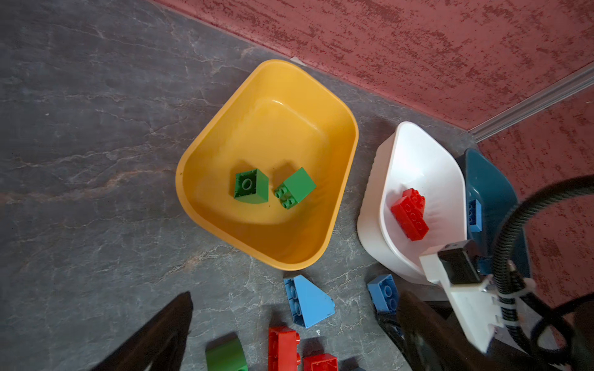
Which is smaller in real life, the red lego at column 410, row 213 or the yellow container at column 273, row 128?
the red lego
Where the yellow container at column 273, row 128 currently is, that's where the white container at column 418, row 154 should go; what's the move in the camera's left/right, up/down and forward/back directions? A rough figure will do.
left by 28 centimeters, then up by 2 centimeters, then back by 9 centimeters
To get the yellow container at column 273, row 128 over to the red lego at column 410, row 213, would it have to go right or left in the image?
right
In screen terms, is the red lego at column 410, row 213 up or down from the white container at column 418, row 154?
down
